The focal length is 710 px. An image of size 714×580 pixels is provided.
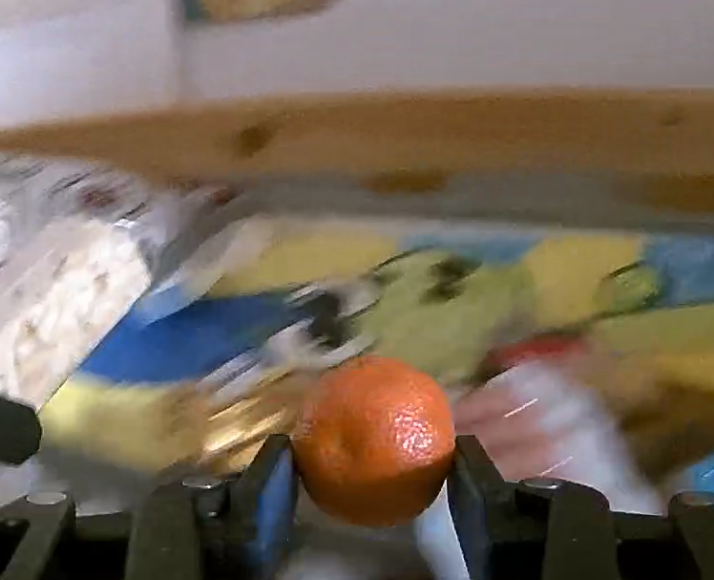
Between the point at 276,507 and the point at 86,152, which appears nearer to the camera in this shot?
the point at 276,507

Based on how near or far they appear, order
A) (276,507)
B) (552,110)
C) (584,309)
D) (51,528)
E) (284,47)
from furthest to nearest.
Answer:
1. (284,47)
2. (552,110)
3. (584,309)
4. (276,507)
5. (51,528)

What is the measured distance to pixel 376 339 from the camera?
38.0 centimetres

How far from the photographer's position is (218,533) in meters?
0.094

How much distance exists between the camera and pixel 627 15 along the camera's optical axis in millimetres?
458

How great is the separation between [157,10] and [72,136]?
12.6 centimetres

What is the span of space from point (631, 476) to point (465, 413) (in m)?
0.061

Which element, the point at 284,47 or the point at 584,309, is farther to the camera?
the point at 284,47

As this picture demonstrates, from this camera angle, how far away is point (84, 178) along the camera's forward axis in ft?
1.485

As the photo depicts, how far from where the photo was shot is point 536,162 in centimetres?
44.6

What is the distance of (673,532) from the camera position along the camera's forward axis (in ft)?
0.276

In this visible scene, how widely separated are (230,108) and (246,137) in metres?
0.025

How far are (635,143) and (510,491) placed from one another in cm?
37.1

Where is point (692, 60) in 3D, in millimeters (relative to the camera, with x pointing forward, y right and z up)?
(455, 240, 165)

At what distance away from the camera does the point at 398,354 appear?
364mm

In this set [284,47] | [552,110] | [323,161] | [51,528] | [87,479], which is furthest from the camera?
[284,47]

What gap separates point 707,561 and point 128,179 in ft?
1.496

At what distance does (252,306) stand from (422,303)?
0.103 m

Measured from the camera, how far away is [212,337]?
1.319ft

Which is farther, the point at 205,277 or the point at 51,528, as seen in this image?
the point at 205,277

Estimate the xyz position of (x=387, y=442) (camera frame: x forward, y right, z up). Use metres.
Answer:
(0.130, 0.005, -0.028)

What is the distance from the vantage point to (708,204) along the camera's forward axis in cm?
42.0

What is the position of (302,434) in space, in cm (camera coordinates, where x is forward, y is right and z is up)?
(13.9, -1.1, -2.8)
